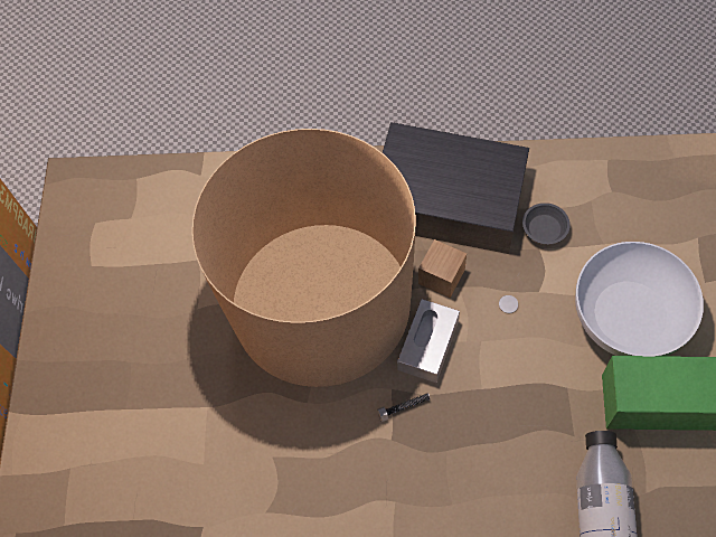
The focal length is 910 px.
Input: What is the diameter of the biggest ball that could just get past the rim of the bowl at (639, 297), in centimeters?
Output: 12.7
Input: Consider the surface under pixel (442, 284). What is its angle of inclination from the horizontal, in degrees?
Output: 89
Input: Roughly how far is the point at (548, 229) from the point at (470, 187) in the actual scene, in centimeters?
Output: 10.6
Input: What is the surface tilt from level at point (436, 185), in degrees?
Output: 0
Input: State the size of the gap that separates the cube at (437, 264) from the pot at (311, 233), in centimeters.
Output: 1.0
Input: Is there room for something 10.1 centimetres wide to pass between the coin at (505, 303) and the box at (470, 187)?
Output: No.
